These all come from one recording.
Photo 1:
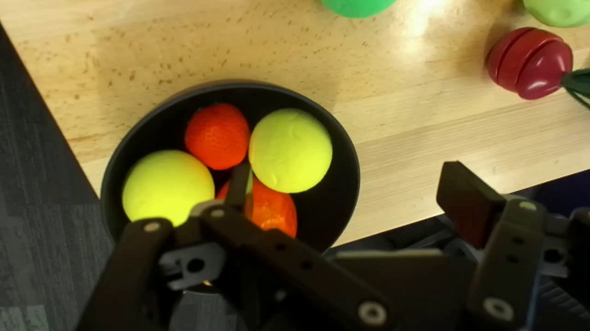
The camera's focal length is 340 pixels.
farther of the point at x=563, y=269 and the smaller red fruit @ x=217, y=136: the smaller red fruit @ x=217, y=136
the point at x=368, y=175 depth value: 33.1 cm
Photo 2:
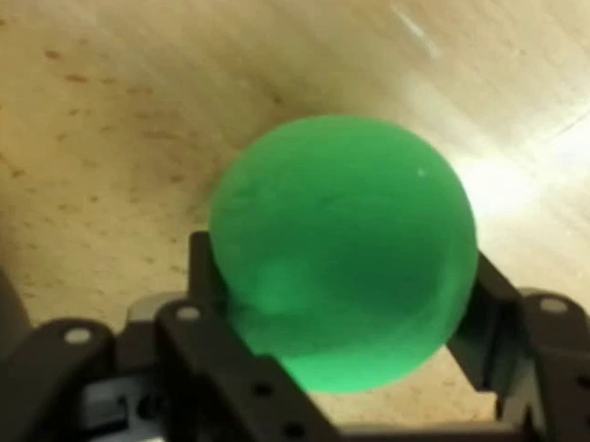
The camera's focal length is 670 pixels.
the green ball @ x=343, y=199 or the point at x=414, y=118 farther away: the point at x=414, y=118
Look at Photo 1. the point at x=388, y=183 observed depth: 34.4 cm
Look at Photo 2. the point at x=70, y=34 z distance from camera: 14.9 cm
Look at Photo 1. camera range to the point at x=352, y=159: 23.5 cm
